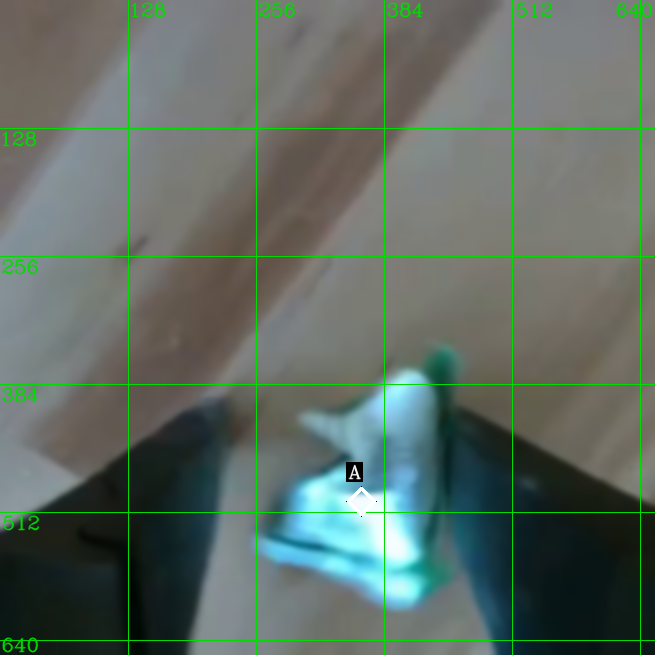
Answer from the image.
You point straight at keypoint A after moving 0.4 cm right and 0.7 cm down.
